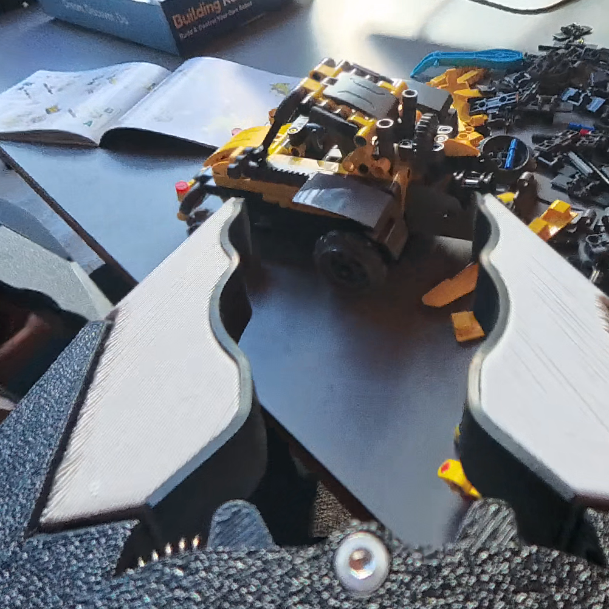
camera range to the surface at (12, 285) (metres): 0.245
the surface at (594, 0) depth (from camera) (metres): 0.462
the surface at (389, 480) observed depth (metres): 0.196
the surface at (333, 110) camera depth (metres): 0.228
